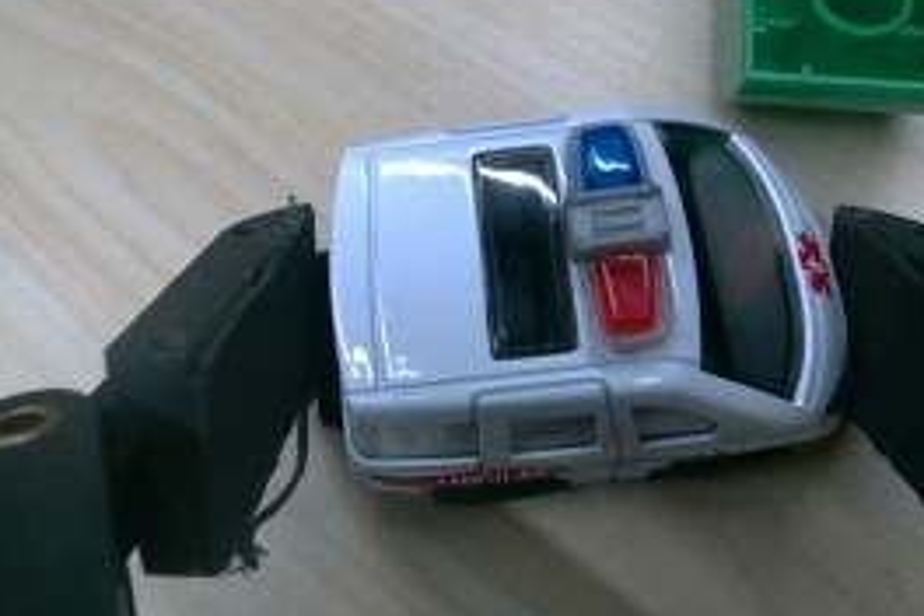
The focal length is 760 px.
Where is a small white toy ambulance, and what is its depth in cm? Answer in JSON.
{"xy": [628, 264], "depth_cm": 7.1}
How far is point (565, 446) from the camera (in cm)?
7.5
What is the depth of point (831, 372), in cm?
7.8
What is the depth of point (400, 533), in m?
0.100
